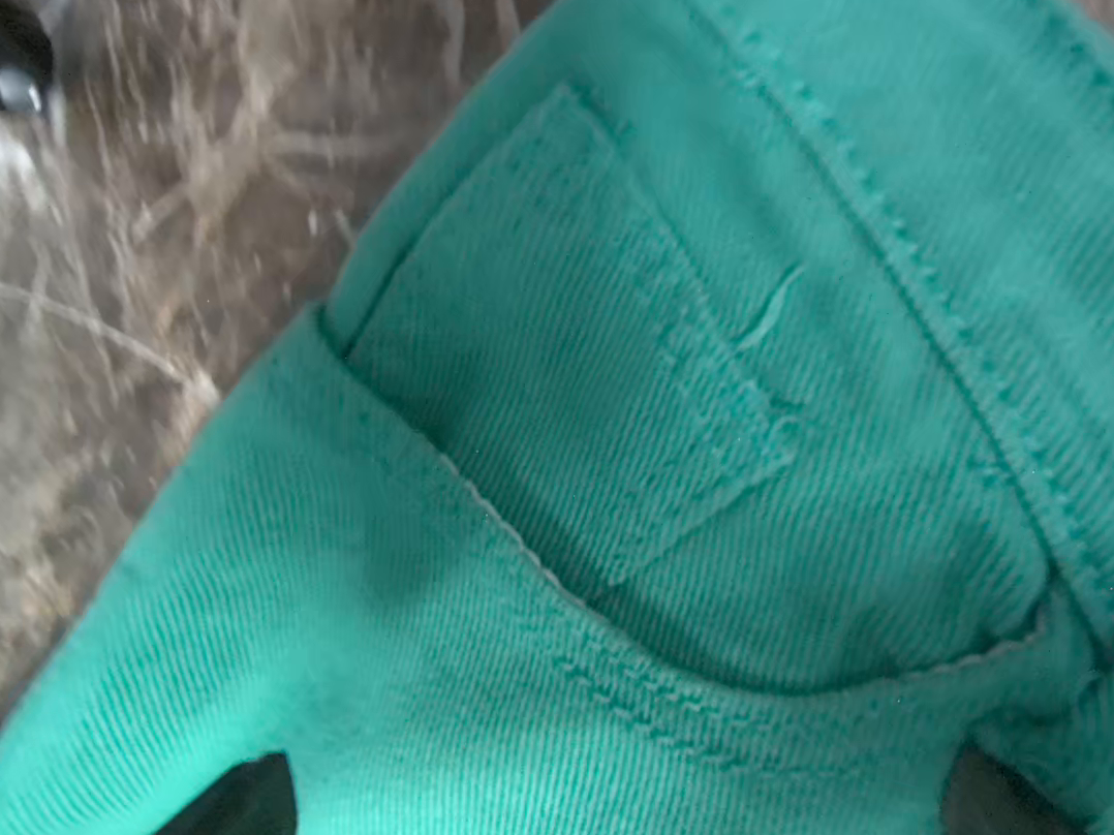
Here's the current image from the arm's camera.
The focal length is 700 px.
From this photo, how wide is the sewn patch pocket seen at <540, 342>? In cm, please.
Somewhere near 6.3cm.

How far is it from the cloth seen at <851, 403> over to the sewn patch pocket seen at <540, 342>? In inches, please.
They're about 1.8in apart.

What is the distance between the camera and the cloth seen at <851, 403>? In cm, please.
Roughly 9.5cm.

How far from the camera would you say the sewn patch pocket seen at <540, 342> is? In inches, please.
Close to 4.3in.

